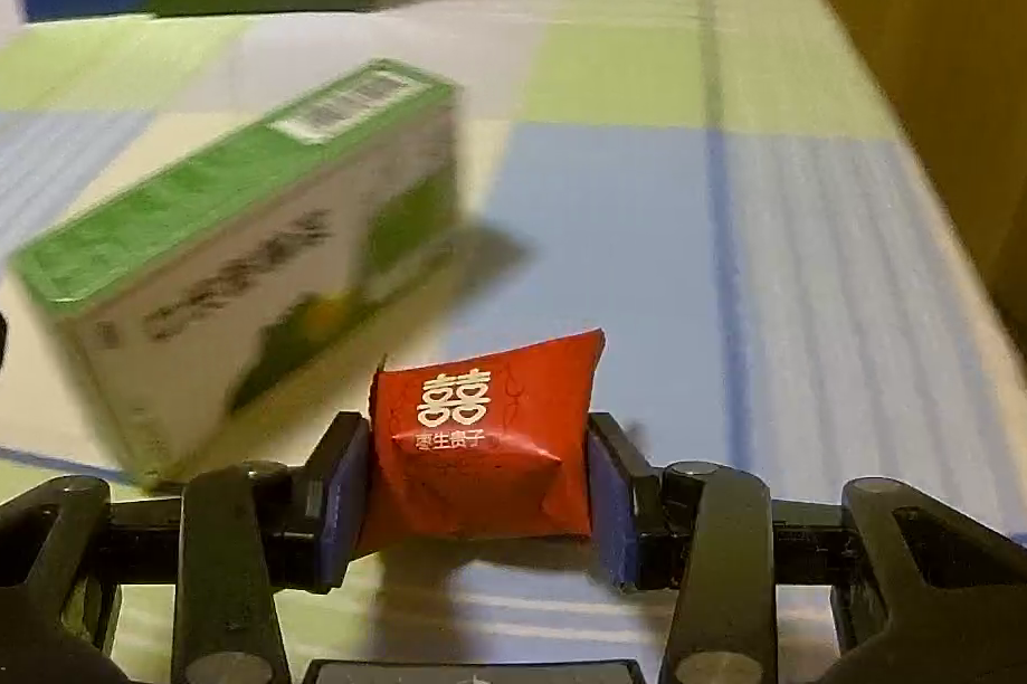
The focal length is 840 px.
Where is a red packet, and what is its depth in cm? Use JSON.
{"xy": [484, 439], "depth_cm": 13.2}
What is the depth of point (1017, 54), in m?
0.54
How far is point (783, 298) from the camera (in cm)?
22.6
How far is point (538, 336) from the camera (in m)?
0.22
